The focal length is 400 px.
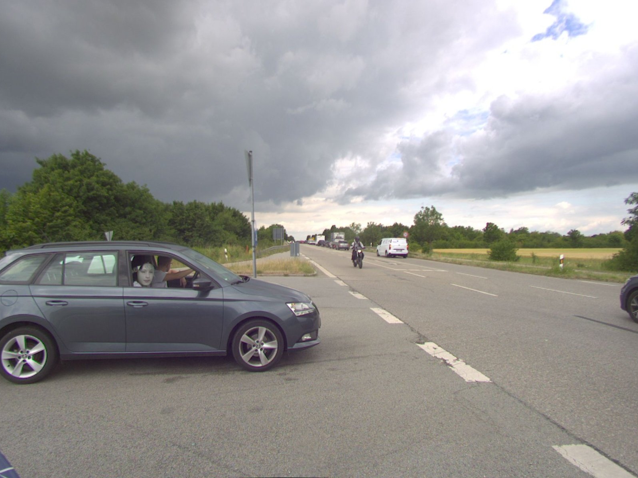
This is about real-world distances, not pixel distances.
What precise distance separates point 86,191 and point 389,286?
95.9ft

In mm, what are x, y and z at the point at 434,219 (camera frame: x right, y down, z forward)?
(15363, -2529, 54767)

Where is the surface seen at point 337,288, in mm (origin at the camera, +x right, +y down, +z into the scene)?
(563, 1505, 12368)

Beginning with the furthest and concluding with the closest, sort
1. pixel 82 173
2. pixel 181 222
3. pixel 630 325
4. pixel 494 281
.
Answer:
1. pixel 181 222
2. pixel 82 173
3. pixel 494 281
4. pixel 630 325

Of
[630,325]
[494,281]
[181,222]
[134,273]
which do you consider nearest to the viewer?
[134,273]

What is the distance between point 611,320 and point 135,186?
3799 cm

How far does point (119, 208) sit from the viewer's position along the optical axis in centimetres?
3560

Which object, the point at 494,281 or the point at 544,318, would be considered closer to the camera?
the point at 544,318

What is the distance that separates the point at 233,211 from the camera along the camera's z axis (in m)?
57.8

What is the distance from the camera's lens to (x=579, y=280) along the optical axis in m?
18.1

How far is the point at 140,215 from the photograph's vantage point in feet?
116

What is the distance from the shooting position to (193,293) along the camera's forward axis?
5551mm

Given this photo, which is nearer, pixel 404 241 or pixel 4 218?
pixel 4 218

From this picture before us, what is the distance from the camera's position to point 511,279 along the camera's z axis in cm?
1767

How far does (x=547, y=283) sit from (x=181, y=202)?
36676 millimetres

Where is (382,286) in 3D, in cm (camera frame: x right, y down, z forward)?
(207, 152, 1340)

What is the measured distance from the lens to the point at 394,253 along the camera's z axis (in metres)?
37.8

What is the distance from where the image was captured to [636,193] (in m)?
22.8

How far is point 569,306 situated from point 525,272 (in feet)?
44.0

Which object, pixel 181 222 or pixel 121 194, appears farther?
pixel 181 222

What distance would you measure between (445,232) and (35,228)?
46.6 m

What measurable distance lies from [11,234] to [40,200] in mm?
3398

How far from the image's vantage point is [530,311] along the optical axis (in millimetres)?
9135
